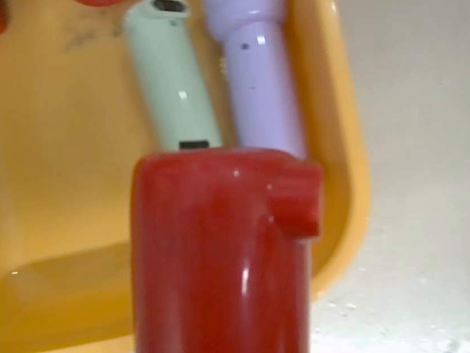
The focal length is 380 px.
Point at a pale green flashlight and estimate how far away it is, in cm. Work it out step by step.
Position in the image: (174, 78)
Opposite edges: (138, 83), (200, 67)
Span in pixels = √((200 − 138)² + (83 − 67)²) = 64 px
Real span ≈ 3.5 cm
Distance from the camera = focal length × real span ÷ span in pixels = 380 × 3.5 ÷ 64 = 20.8 cm
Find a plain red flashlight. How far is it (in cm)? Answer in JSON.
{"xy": [220, 313], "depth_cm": 6.0}
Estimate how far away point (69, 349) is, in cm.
18.6
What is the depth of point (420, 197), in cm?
22.5
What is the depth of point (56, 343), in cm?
19.7
